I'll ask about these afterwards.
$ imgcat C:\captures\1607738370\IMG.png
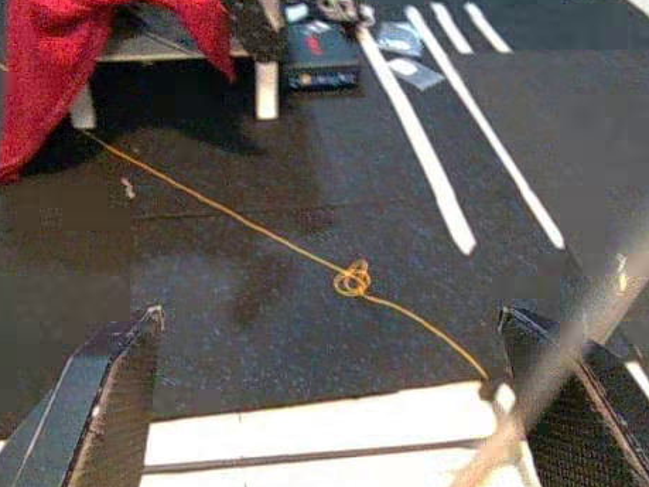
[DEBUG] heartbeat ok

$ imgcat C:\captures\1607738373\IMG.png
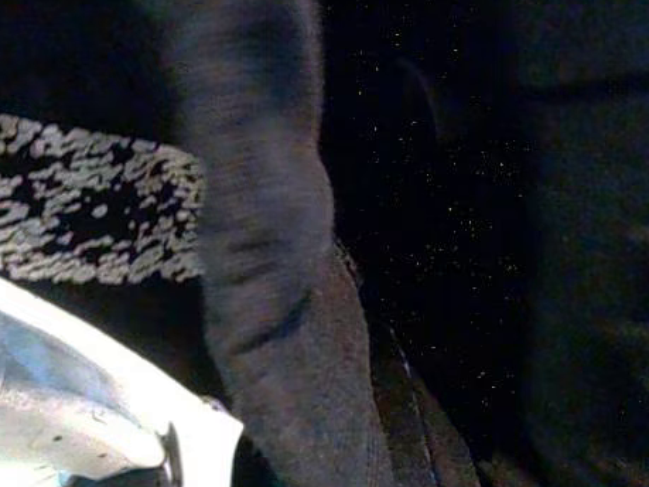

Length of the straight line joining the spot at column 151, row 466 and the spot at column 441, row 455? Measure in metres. roughly 0.367m
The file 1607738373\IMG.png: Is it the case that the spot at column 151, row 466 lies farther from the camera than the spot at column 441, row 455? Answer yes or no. yes
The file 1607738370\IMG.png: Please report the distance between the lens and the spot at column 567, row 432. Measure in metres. roughly 0.088m
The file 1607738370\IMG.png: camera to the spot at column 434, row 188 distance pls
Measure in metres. roughly 1.331m
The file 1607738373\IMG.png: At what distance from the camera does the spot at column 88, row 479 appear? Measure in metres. roughly 0.368m
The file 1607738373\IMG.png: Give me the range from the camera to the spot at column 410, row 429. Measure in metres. roughly 0.071m
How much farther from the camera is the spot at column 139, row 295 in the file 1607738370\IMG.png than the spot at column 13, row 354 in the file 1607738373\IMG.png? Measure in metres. 0.750m
